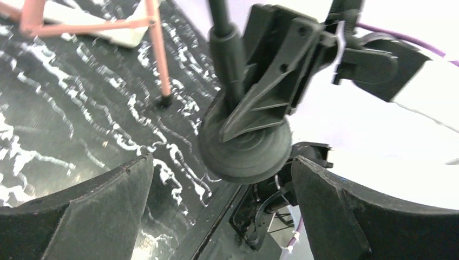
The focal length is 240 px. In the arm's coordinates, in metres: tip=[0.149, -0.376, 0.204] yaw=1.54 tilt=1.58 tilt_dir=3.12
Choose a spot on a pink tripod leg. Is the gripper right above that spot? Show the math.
Pink tripod leg: at (155, 30)
Where the gripper would land: (115, 233)
Gap right in the picture ≈ -0.057 m (as if seen from straight overhead; perspective puts the point's pixel right of the landing spot)
Gap up in the picture ≈ 0.203 m
Picture right, in the arm's axes = (cos(yaw), sin(yaw)) = (cos(1.54), sin(1.54)) = (0.031, 1.000)
Picture up, in the arm's axes = (-sin(yaw), cos(yaw)) = (-1.000, 0.031)
Move = gap right × picture right + gap up × picture up = -0.057 × (0.031, 1.000) + 0.203 × (-1.000, 0.031) = (-0.205, -0.051) m
Goal = tip + move = (0.149, -0.376) + (-0.205, -0.051) = (-0.056, -0.427) m
Length of the move = √((-0.205)² + (-0.051)²) = 0.211 m
Lined up (within 0.02 m)? 0.211 ≥ 0.02, so no
